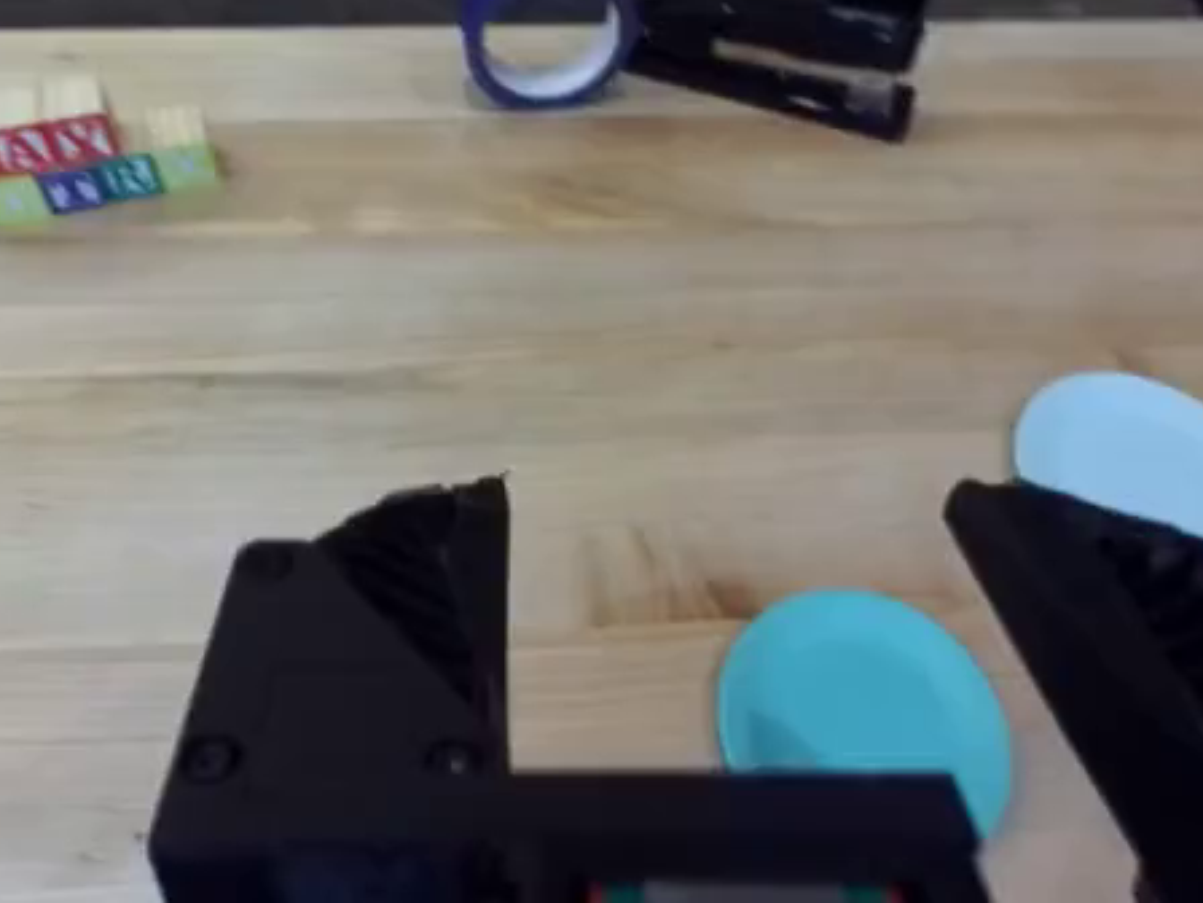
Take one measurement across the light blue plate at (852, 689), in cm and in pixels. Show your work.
Real span ≈ 11.3 cm
Opposite edges: (726, 660), (1008, 737)
Span in the image = sqrt((1008 - 726)^2 + (737 - 660)^2) = 292 px
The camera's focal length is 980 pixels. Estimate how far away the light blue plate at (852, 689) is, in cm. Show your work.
Depth = focal length * real span / span in the image = 980 * 11.3 / 292 = 37.9 cm
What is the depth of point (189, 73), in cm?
59.9
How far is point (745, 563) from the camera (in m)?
0.431
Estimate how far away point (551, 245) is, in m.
0.529
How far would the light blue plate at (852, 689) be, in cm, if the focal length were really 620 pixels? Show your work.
Depth = focal length * real span / span in the image = 620 * 11.3 / 292 = 24.0 cm
